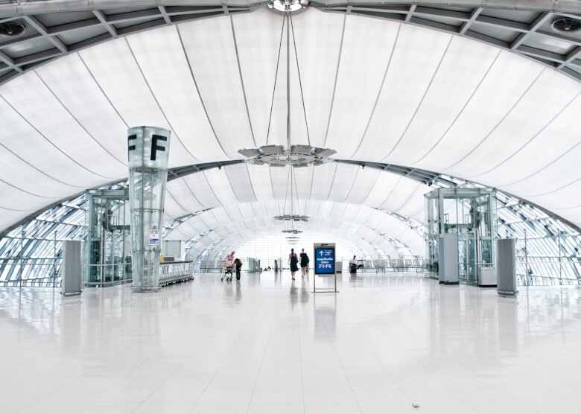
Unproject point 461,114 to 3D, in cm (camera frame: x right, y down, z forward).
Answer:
(920, -499, 2538)

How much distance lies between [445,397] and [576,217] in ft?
116

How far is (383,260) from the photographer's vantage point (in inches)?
1889

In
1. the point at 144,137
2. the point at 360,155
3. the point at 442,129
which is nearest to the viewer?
the point at 144,137

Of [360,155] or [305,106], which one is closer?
[305,106]

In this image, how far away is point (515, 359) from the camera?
6.21 meters

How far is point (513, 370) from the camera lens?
5.63 meters

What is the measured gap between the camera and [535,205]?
3928 cm

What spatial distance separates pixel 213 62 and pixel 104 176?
53.3 ft

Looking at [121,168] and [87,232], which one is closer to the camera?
[87,232]

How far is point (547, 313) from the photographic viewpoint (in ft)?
35.8

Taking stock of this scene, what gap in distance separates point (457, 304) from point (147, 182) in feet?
38.9

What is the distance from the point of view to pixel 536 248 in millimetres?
50406

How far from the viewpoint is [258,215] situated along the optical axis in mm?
70500

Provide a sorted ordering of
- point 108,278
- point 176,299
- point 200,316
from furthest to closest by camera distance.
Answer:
point 108,278, point 176,299, point 200,316

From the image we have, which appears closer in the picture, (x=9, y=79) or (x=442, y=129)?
(x=9, y=79)

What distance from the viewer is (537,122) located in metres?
24.2

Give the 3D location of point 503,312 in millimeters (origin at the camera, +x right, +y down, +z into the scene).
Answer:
(5055, 2497, 11164)

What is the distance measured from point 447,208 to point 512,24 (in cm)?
958

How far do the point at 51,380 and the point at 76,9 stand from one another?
1258cm

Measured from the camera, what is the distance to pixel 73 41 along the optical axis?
20172mm

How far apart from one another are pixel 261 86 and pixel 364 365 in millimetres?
21203

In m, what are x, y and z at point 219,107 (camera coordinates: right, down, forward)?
(-4.03, -5.63, 26.70)
